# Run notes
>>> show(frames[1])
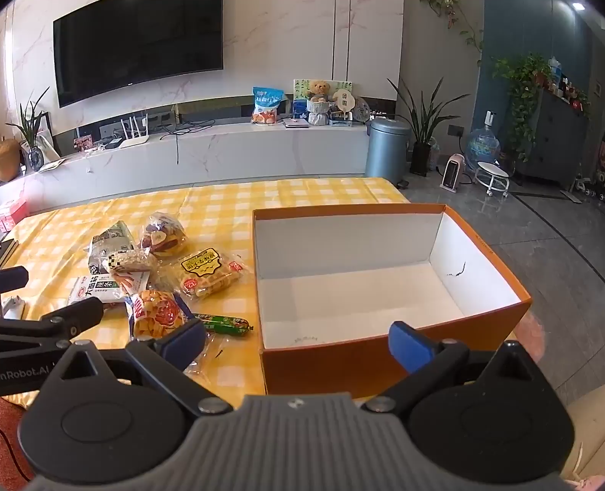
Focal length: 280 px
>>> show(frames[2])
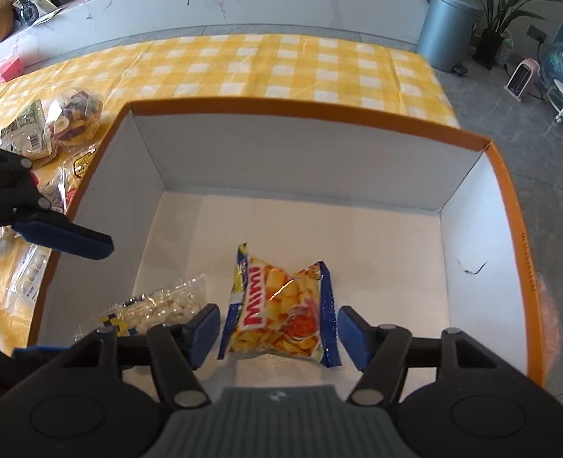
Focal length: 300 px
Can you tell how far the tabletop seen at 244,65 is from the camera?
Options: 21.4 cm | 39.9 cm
39.9 cm
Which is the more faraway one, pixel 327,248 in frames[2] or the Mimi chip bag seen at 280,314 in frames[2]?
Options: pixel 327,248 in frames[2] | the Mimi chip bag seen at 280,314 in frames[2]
pixel 327,248 in frames[2]
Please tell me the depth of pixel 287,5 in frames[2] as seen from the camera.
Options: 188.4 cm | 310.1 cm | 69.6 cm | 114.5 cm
114.5 cm
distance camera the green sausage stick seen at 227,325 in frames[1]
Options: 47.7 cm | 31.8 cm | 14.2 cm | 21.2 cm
31.8 cm
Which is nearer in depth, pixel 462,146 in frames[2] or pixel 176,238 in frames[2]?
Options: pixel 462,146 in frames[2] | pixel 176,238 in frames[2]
pixel 462,146 in frames[2]
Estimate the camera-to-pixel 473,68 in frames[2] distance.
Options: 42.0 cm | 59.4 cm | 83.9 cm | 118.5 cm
118.5 cm
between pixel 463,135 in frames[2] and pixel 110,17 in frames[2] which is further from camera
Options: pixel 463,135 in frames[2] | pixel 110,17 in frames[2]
pixel 110,17 in frames[2]
